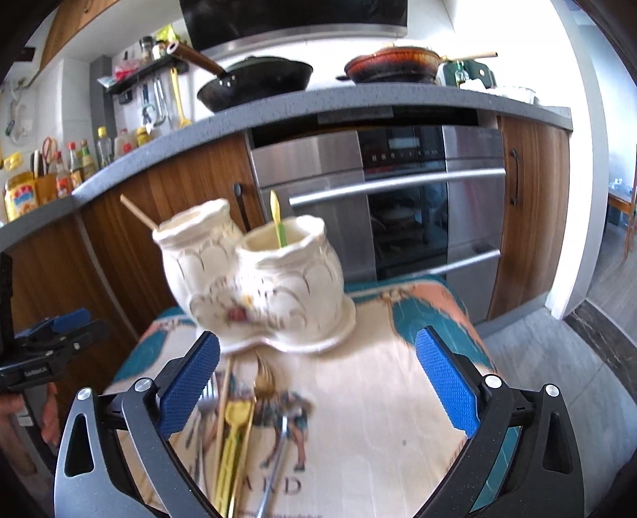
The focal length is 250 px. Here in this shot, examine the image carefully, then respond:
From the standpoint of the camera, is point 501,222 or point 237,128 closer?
point 237,128

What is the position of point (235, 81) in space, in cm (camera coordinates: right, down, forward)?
(-20.4, -44.8, 45.8)

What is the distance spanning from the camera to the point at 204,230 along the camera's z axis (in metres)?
0.188

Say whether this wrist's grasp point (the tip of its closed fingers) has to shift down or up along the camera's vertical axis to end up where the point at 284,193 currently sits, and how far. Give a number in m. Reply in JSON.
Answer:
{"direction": "up", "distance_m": 0.165}

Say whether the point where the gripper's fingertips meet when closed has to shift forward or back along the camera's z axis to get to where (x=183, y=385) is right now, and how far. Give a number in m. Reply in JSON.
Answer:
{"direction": "back", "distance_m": 0.059}

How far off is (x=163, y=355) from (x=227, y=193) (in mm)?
302

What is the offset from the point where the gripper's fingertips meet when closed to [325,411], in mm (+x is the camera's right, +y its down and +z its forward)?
(4, 82, 42)

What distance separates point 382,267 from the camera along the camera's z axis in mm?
535

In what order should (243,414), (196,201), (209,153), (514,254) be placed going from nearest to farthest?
1. (243,414)
2. (209,153)
3. (196,201)
4. (514,254)

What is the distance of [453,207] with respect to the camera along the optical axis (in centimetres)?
48.4

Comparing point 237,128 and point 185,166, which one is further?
point 185,166

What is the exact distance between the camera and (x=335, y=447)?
0.462ft

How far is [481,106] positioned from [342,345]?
549 mm

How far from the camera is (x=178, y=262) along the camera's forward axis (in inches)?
7.36

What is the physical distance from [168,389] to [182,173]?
44.4 cm

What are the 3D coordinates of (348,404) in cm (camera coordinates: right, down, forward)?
(2.4, 11.3, 17.3)

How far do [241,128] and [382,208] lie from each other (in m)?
0.305

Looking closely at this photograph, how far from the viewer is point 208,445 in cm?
14.8

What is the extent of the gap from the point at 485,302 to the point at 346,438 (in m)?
0.684

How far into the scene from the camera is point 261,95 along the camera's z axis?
524 millimetres

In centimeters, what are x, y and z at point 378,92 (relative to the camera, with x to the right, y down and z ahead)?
(10.4, -30.1, 34.7)

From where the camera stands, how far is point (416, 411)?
0.152m

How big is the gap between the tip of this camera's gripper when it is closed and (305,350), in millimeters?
98

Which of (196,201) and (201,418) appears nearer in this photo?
(201,418)

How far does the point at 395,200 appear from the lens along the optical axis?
46.7 cm

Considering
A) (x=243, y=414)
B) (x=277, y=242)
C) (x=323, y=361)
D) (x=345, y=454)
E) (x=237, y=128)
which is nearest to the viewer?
(x=345, y=454)

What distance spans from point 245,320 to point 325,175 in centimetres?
31.4
